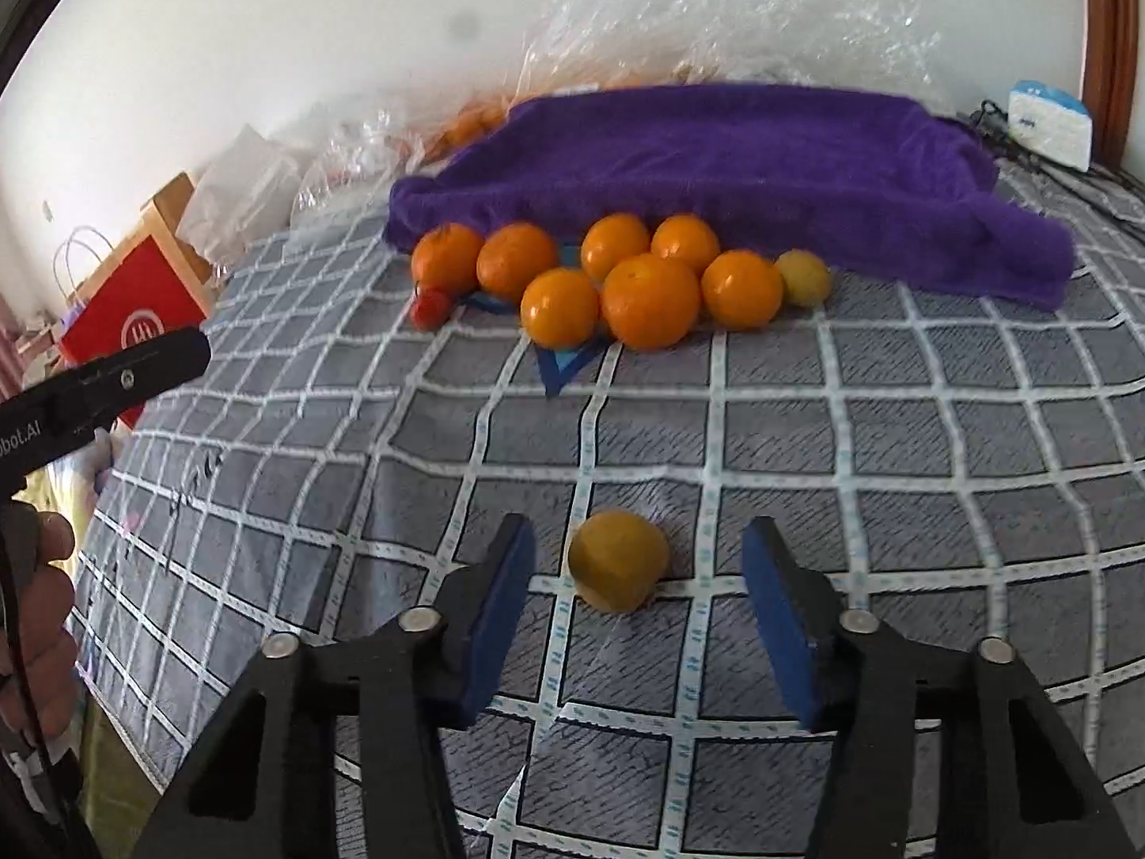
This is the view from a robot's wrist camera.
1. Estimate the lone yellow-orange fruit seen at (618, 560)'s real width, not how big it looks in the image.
around 2.7 cm
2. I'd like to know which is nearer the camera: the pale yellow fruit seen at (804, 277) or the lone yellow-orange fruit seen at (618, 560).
the lone yellow-orange fruit
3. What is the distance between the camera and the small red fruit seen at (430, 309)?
around 22.4 cm
